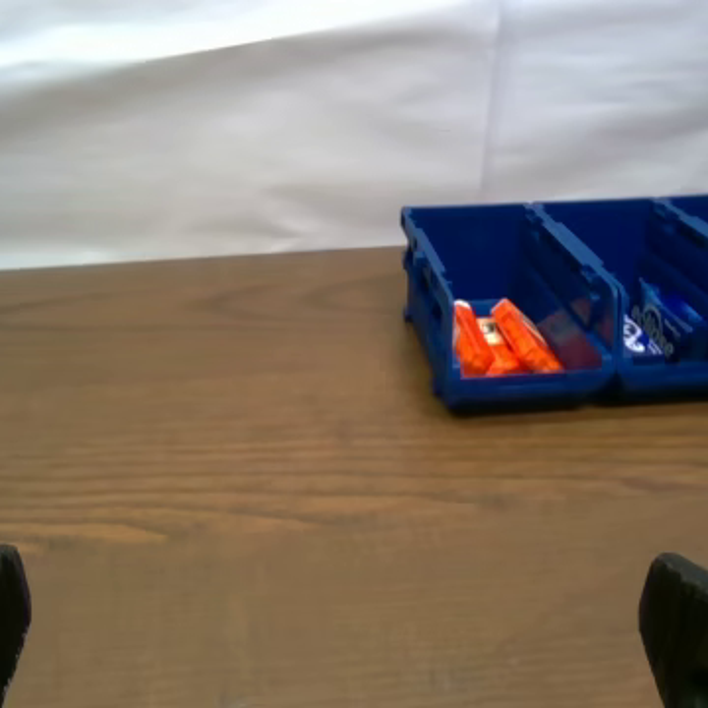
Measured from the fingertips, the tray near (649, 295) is 42 centimeters away.
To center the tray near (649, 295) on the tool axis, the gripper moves 21 centimeters to the right and 9 centimeters down.
